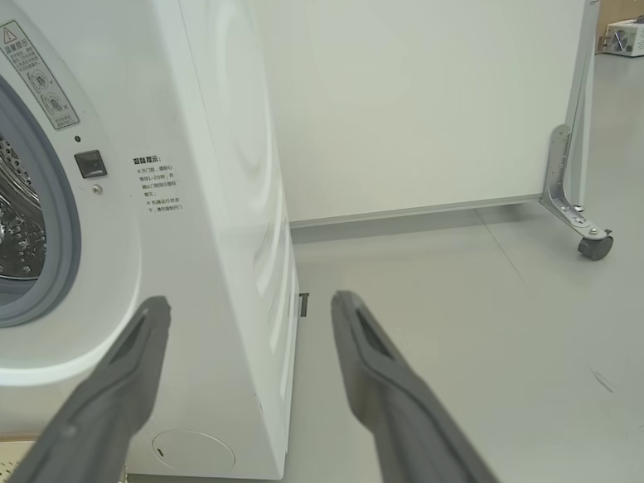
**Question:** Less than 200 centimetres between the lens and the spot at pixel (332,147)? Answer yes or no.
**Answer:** Yes

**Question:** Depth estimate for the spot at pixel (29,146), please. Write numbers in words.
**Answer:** Thirty-one centimetres

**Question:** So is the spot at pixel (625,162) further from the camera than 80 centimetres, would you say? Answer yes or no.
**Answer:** Yes

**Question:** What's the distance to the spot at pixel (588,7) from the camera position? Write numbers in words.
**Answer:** Eighty-three centimetres

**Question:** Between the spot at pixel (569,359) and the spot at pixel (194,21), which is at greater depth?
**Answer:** The spot at pixel (569,359)

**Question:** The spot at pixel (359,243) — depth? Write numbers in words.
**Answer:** One hundred eight centimetres

